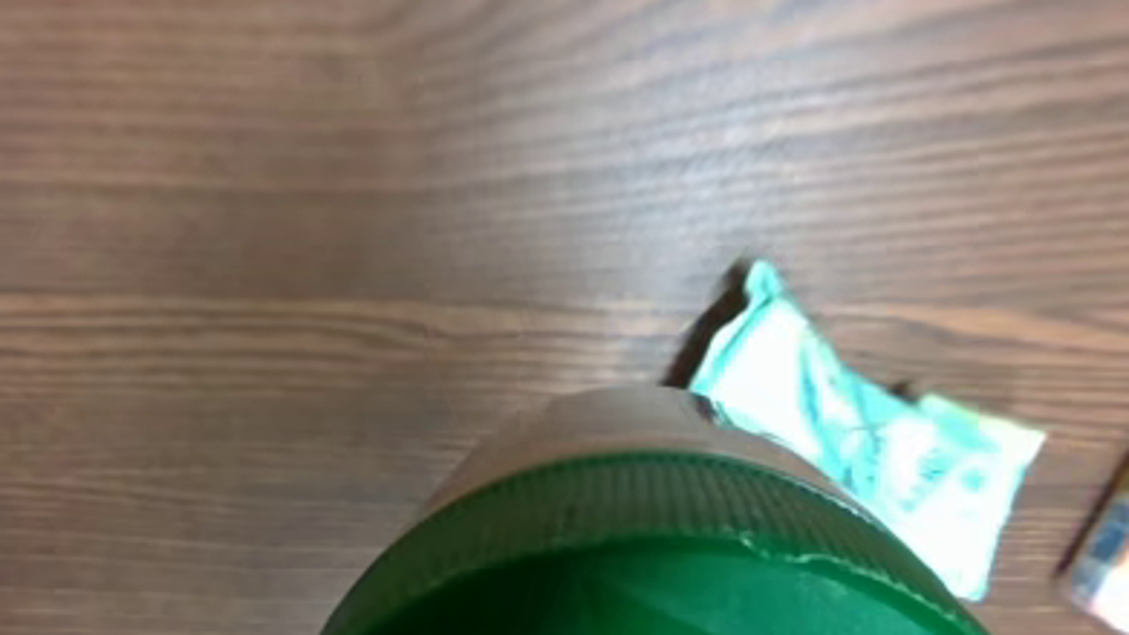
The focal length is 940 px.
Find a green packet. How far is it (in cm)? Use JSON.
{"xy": [928, 457], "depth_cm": 33.5}
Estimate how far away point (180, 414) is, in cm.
35.3
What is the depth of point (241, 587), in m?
0.369
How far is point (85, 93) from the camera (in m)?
0.329
